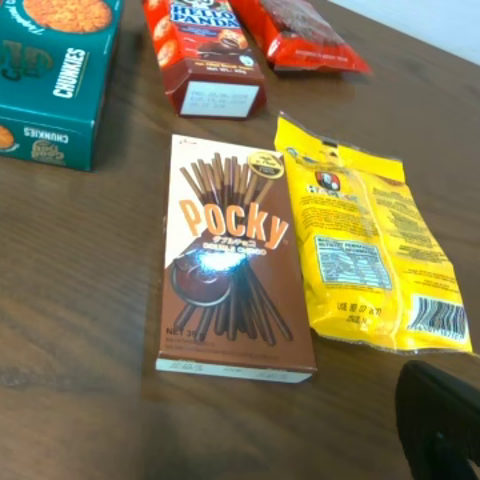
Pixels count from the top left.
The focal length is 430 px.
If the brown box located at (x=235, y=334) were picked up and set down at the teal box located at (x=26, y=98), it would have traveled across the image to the left.
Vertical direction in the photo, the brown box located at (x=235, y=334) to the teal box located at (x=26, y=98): up.
